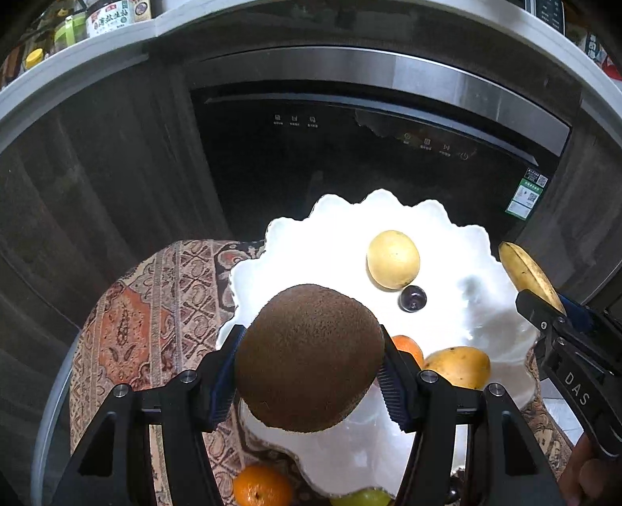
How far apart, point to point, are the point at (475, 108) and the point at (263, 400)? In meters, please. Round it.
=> 0.35 meters
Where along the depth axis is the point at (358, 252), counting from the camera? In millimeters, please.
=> 264 millimeters
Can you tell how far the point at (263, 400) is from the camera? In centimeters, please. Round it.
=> 7 centimeters
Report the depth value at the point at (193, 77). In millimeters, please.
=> 302 millimeters
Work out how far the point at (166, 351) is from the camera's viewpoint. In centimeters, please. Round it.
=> 21 centimeters
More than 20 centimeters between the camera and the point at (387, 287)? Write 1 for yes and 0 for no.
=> 1
